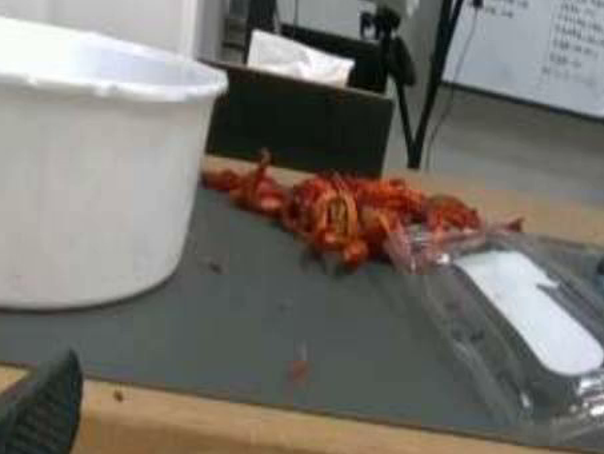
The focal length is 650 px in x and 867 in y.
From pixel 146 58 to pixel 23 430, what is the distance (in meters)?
0.395

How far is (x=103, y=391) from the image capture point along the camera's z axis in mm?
272

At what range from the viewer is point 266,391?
29.6 centimetres

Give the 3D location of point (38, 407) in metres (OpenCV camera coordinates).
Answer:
(-0.041, 0.021, 0.099)

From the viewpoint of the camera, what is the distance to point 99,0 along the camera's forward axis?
831 millimetres

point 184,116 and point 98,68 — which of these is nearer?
point 184,116

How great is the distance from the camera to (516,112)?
3.092 metres

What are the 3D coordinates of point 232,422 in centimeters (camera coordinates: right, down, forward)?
(-2.9, 6.2, 27.1)

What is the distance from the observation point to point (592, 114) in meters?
2.825

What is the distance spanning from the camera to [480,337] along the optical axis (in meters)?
0.349

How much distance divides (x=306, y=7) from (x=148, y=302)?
2493mm

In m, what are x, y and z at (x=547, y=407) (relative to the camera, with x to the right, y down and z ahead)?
(0.118, 0.066, 0.309)

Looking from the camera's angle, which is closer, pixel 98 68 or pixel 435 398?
pixel 435 398

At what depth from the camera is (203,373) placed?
0.300 m

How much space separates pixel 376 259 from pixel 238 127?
0.288 metres

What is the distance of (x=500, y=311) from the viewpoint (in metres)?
0.359

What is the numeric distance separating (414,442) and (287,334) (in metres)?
0.093

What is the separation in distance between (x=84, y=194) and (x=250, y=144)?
1.447ft

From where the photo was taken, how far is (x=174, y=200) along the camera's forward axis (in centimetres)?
35.6

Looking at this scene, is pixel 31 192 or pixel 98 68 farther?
pixel 98 68

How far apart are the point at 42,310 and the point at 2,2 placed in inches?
24.85
